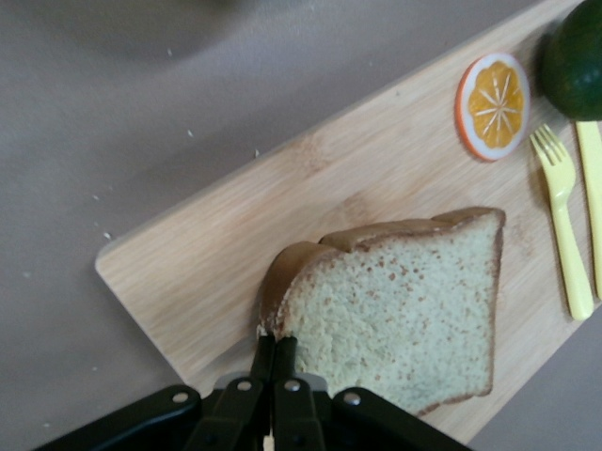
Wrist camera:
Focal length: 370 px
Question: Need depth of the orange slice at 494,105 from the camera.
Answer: 202 mm.

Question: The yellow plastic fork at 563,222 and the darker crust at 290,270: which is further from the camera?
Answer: The yellow plastic fork.

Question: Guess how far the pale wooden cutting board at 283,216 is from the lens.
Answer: 166 mm.

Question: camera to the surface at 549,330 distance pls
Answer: 270 mm.

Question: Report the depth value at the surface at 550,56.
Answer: 195 mm.

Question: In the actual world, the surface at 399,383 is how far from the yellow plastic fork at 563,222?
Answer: 165 mm.

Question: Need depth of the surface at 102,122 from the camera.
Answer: 143 mm.

